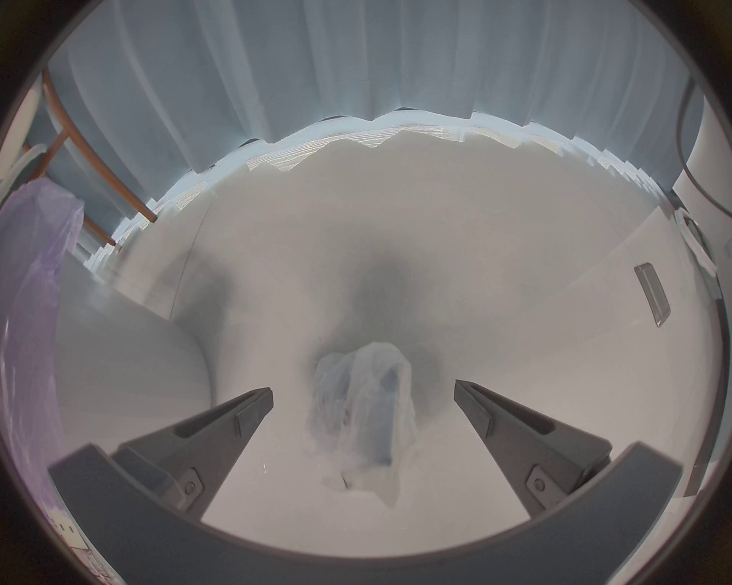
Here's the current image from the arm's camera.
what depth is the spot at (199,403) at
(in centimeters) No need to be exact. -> about 16 centimeters
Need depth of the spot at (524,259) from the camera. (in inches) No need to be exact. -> about 8 inches
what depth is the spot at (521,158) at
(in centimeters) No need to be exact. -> about 30 centimeters
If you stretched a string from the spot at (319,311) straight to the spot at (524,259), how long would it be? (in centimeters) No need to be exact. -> about 25 centimeters
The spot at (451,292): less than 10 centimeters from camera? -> no
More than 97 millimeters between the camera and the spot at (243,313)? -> yes
